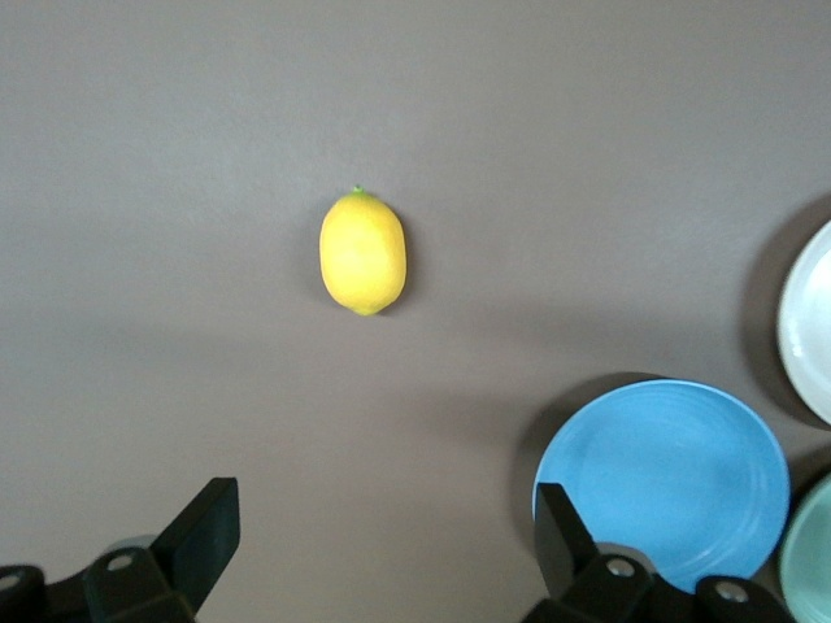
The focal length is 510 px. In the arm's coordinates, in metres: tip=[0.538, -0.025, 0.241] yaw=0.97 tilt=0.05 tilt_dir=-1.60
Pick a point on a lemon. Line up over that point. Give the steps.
Lemon: pixel (361, 232)
Spot straight below the gripper: (420, 358)
Offset right in the image ≈ -0.036 m
Offset up in the image ≈ 0.099 m
Image right, in the arm's axes = (cos(yaw), sin(yaw)) = (cos(0.97), sin(0.97)) = (0.565, 0.825)
Image up, in the arm's axes = (-sin(yaw), cos(yaw)) = (-0.825, 0.565)
Move = offset right * image right + offset up * image up = -0.036 * (0.565, 0.825) + 0.099 * (-0.825, 0.565) = (-0.102, 0.026) m
New position = tip + move = (0.538, -0.025) + (-0.102, 0.026) = (0.436, 0.001) m
Length of the move = sqrt((-0.102)^2 + 0.026^2) = 0.105 m
Lined up already (within 0.02 m)? 0.105 >= 0.02, so no
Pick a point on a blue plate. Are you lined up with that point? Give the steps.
Blue plate: pixel (668, 466)
Spot straight below the gripper: (420, 358)
Offset right in the image ≈ 0.199 m
Offset up in the image ≈ -0.090 m
Image right, in the arm's axes = (cos(yaw), sin(yaw)) = (cos(0.97), sin(0.97)) = (0.565, 0.825)
Image up, in the arm's axes = (-sin(yaw), cos(yaw)) = (-0.825, 0.565)
Move = offset right * image right + offset up * image up = 0.199 * (0.565, 0.825) + (-0.090) * (-0.825, 0.565) = (0.187, 0.113) m
New position = tip + move = (0.538, -0.025) + (0.187, 0.113) = (0.725, 0.088) m
Length of the move = sqrt(0.187^2 + 0.113^2) = 0.218 m
Lined up (within 0.02 m)? 0.218 >= 0.02, so no
